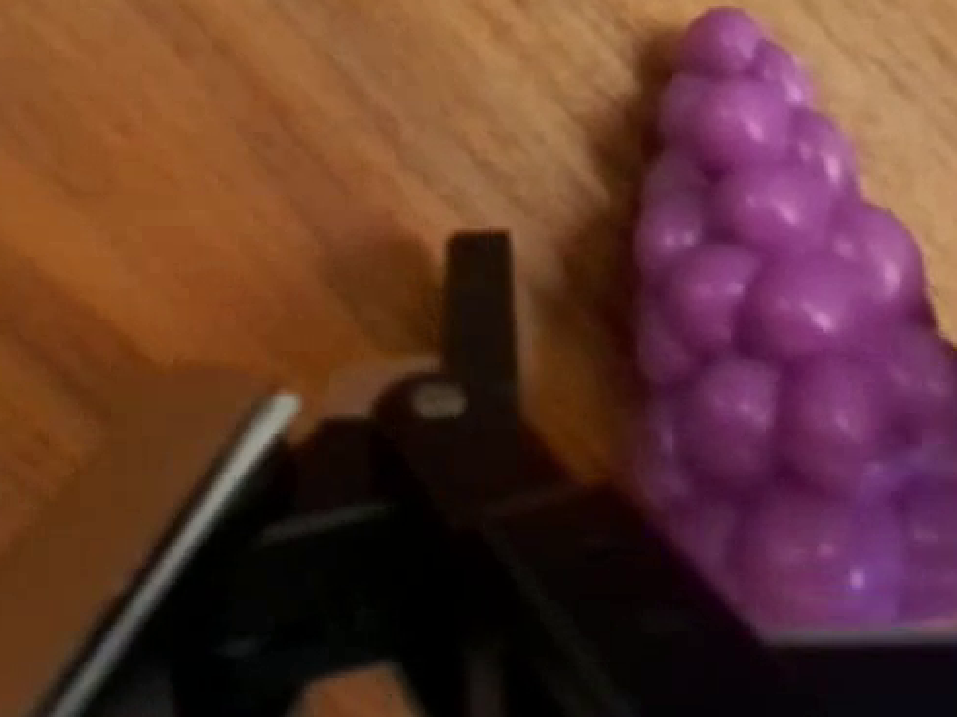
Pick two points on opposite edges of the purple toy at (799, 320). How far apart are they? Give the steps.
Real size ≈ 3.3 cm
Edge pixels: (637, 351), (926, 296)
Size in pixels = √((926 - 637)² + (351 - 296)²) = 294 px
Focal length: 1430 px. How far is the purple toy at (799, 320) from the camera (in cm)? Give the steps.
Distance = focal length · real size / size in pixels = 1430 · 3.3 / 294 = 16.1 cm
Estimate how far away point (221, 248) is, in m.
0.17
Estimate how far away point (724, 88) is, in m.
0.17
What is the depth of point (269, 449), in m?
0.12
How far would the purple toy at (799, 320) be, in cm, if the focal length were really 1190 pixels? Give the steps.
Distance = focal length · real size / size in pixels = 1190 · 3.3 / 294 = 13.4 cm
